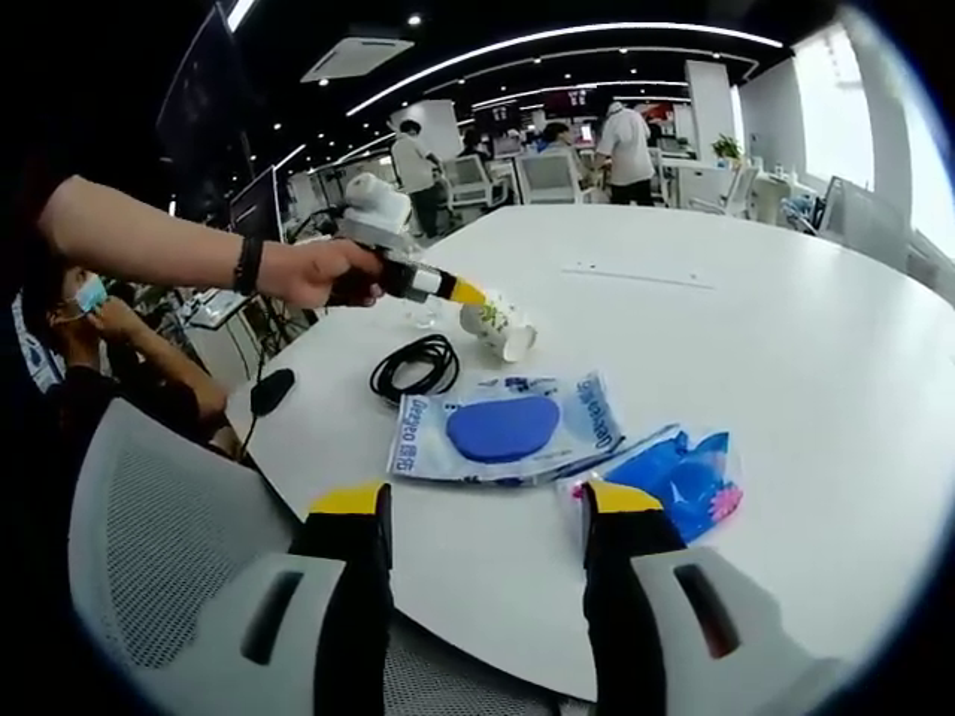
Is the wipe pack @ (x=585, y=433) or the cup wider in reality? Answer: The wipe pack
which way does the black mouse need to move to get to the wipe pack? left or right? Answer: Right
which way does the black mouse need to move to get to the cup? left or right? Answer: Right
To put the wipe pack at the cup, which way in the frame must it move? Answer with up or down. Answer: Up
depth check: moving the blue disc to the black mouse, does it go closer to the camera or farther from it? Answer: Farther
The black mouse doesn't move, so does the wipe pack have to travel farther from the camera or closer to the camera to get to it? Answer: Farther
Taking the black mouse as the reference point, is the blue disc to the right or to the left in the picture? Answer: Right
